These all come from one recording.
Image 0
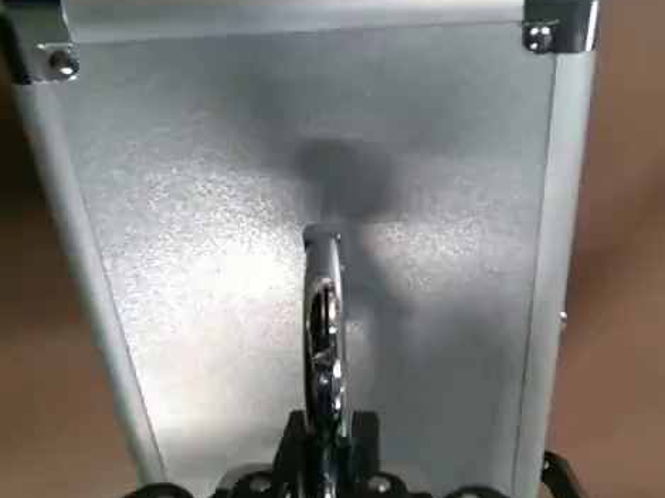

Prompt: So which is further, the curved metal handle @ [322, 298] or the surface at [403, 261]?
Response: Probably the surface at [403, 261].

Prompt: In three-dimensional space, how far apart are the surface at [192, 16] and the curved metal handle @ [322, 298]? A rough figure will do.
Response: About 0.08 metres apart.

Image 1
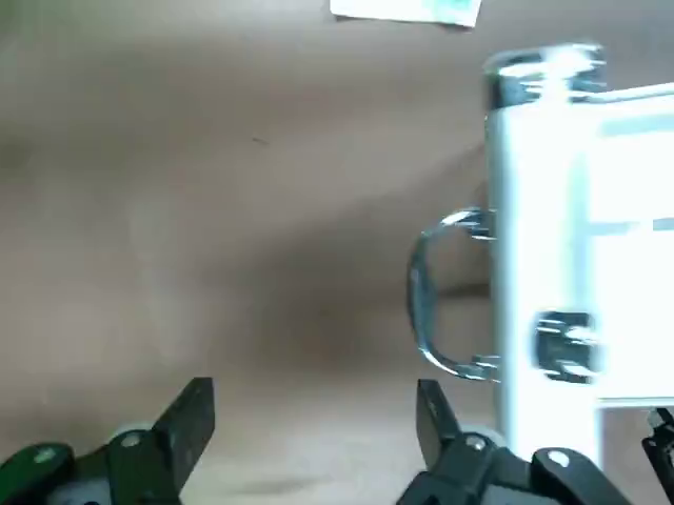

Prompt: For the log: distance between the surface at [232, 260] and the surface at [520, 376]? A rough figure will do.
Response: About 0.35 metres.

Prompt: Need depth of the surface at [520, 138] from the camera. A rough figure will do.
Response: About 0.18 metres from the camera.

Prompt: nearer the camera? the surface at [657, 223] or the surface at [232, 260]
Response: The surface at [657, 223], I think.

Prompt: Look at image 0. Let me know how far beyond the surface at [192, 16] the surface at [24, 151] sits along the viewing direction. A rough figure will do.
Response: Just about 0.16 metres.

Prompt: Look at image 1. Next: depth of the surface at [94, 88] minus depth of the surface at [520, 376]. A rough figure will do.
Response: The gap is 0.26 metres.

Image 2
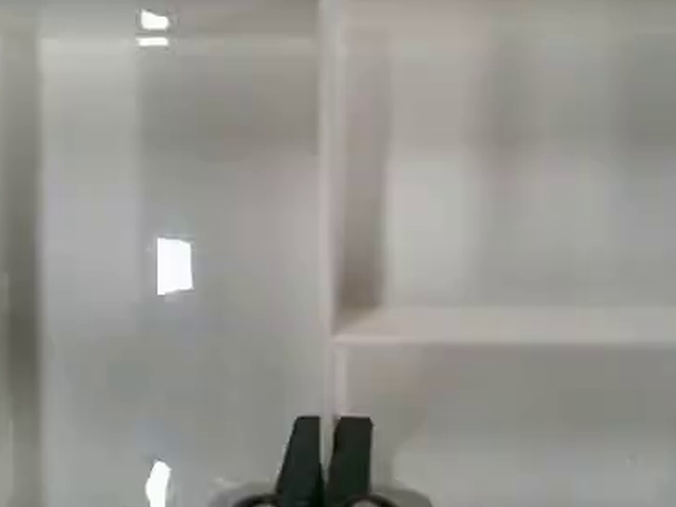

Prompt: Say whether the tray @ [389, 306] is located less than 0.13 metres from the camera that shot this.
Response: no

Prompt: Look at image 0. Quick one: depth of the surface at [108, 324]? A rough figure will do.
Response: 0.18 metres.

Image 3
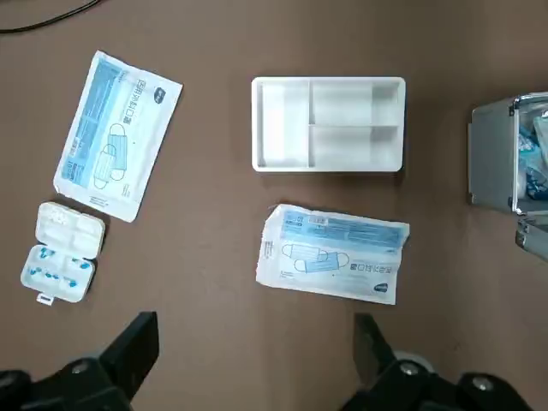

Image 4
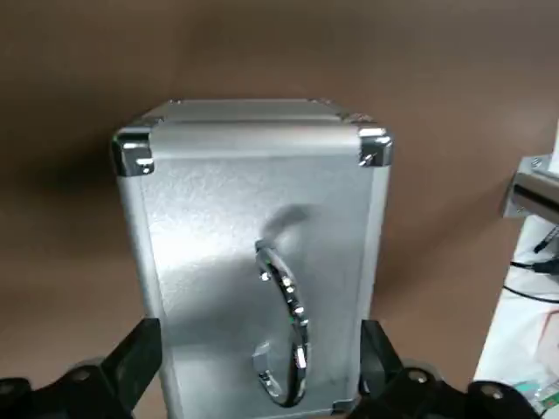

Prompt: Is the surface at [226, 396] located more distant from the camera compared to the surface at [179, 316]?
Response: yes

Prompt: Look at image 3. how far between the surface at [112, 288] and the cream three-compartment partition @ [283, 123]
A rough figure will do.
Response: Straight line: 0.41 metres.

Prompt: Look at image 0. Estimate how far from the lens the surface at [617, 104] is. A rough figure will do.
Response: Estimated at 0.34 metres.

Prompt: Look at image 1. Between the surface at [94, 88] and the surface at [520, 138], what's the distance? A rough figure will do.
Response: Estimated: 0.47 metres.

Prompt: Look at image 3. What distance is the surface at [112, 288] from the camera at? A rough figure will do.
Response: Roughly 0.59 metres.

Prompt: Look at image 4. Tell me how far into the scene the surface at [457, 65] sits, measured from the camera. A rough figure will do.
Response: Maybe 0.33 metres.

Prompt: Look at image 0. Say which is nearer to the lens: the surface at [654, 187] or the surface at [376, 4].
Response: the surface at [376, 4]

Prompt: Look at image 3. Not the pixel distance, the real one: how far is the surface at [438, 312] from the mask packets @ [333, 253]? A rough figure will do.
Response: They're about 0.22 metres apart.

